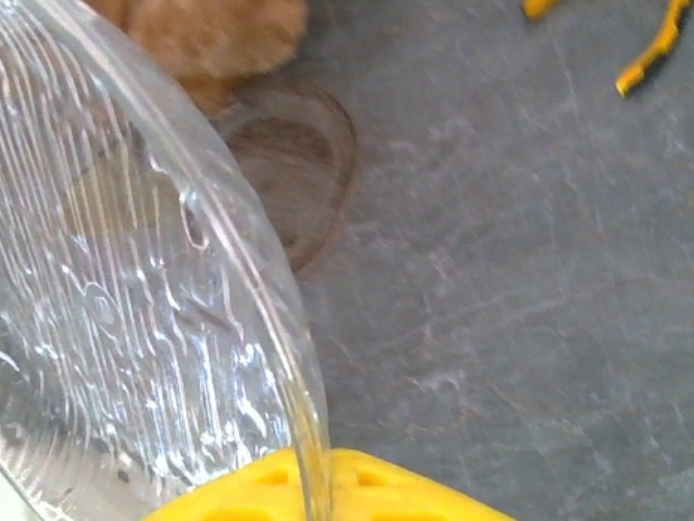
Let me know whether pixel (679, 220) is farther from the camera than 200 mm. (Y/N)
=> Y
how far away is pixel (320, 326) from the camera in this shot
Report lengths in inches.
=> 14.7 in
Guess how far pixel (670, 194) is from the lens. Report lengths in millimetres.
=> 315 mm
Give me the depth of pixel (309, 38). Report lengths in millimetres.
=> 422 mm
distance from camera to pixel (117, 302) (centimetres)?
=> 14.1 cm
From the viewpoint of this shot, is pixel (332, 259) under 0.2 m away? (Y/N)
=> N
